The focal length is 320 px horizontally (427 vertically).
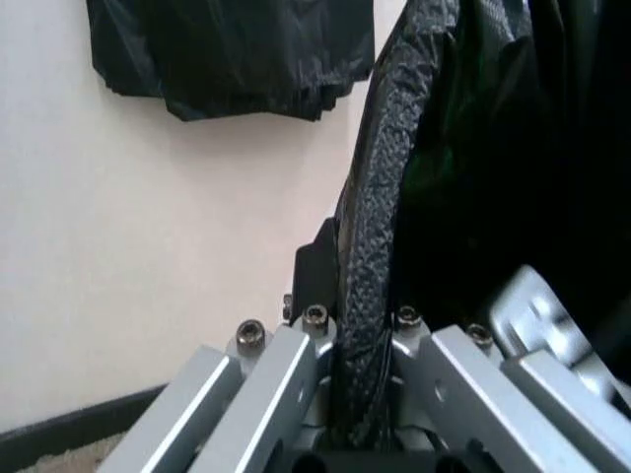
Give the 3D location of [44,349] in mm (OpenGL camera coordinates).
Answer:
(-380, -113, -439)

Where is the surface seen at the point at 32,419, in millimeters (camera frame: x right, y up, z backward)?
(-414, -194, -457)

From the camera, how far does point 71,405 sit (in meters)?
0.48

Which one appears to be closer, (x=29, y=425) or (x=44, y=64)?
(x=44, y=64)

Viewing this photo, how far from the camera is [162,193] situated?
45.2 cm

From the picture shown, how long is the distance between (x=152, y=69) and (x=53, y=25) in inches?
4.19

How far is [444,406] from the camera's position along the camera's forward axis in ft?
0.25

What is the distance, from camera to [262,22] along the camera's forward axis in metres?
0.38

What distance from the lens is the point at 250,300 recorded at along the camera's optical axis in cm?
56.7

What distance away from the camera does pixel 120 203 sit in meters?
0.43

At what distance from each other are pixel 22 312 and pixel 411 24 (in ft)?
1.77

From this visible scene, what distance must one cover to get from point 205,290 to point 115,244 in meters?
0.14

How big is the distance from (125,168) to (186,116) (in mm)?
104

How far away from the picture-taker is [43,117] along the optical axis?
1.214 ft

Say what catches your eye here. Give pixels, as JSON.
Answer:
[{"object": "garbage bag", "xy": [473, 159]}]

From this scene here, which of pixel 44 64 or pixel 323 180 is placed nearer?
pixel 44 64

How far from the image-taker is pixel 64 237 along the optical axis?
0.41m

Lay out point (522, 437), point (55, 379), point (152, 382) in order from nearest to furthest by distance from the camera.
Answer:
point (522, 437) < point (55, 379) < point (152, 382)
